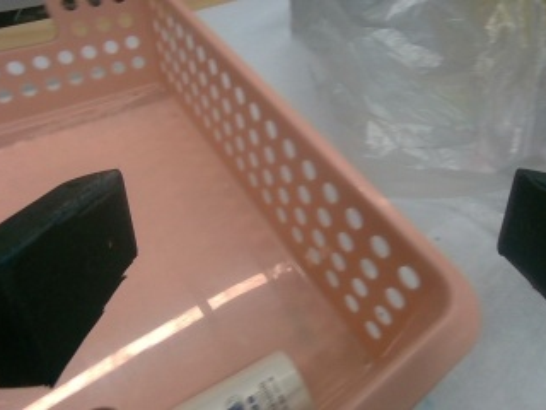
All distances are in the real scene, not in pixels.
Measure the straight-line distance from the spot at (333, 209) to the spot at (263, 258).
approximately 0.068 meters
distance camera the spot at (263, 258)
approximately 0.206 meters
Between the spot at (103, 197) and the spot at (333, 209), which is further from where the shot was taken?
the spot at (333, 209)
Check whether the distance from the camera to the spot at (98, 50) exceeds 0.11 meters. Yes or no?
yes
